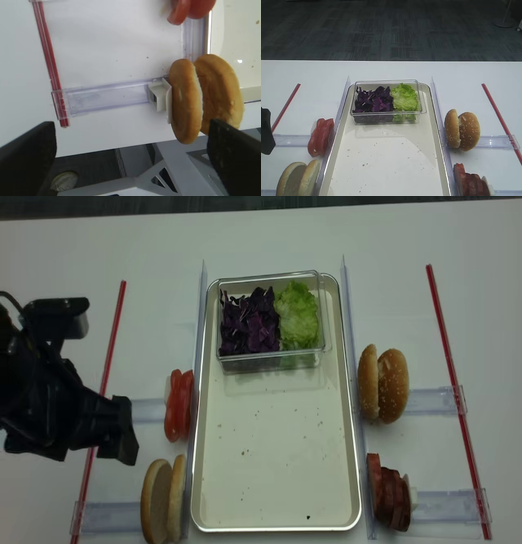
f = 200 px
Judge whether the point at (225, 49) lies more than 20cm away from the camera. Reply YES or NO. YES.
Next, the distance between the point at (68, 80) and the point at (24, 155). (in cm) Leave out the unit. 17.1
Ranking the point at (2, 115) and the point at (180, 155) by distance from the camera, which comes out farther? point at (180, 155)
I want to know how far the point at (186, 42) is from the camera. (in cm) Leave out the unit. 25.0
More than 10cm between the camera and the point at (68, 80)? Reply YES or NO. YES.
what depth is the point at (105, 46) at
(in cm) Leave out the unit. 24.0
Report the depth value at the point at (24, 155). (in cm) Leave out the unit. 8.5
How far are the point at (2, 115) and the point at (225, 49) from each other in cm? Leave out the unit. 29.3
